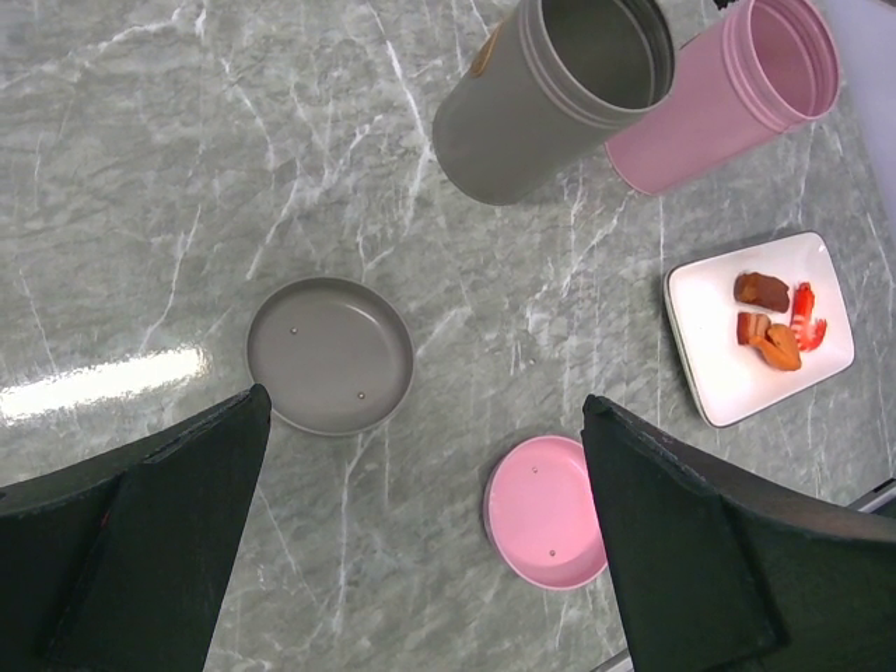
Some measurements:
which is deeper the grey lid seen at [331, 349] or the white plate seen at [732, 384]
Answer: The white plate is further away.
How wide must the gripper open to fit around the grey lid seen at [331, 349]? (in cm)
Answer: roughly 11.2 cm
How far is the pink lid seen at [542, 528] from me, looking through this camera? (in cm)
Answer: Maybe 42.6 cm.
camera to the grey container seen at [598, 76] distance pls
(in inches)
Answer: Somewhere near 15.5 in.
